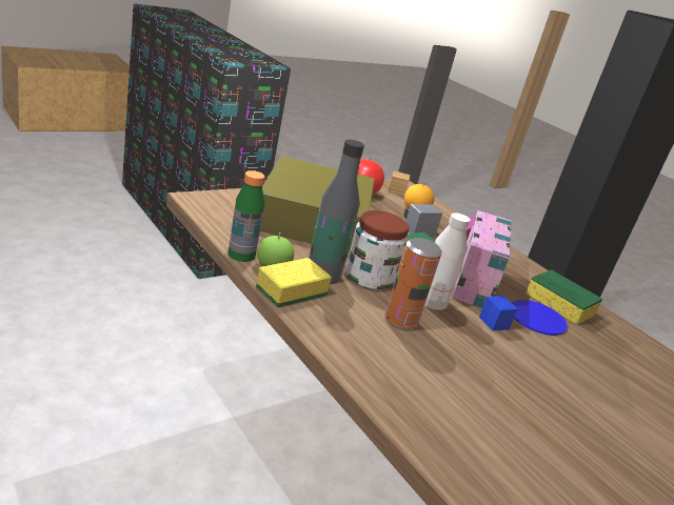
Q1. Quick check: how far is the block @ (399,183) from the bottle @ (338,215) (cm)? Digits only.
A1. 49.7

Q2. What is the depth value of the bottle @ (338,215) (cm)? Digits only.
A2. 96.9

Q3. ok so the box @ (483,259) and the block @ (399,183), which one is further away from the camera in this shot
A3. block

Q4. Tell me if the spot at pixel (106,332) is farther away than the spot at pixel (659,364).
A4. Yes.

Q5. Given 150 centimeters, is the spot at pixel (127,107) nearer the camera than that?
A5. No.

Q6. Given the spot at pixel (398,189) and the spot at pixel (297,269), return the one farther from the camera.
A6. spot at pixel (398,189)

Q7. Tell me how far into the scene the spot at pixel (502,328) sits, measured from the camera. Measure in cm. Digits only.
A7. 101.7

